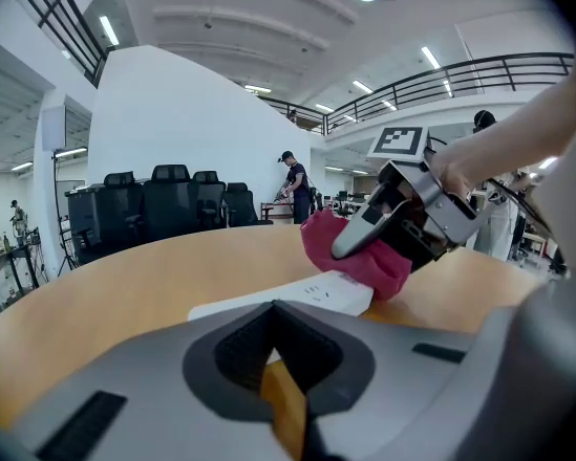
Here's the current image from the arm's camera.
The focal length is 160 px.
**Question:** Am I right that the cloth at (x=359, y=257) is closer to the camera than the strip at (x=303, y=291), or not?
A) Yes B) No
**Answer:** B)

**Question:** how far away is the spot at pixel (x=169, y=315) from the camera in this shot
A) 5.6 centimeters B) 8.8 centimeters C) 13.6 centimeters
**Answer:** C)

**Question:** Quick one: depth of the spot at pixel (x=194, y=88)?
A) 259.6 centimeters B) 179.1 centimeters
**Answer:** B)

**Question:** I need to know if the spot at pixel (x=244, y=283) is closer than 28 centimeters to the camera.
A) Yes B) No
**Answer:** A)

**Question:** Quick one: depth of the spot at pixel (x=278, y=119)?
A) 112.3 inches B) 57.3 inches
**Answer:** A)

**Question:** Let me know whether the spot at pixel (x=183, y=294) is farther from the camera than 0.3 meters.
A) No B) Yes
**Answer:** A)

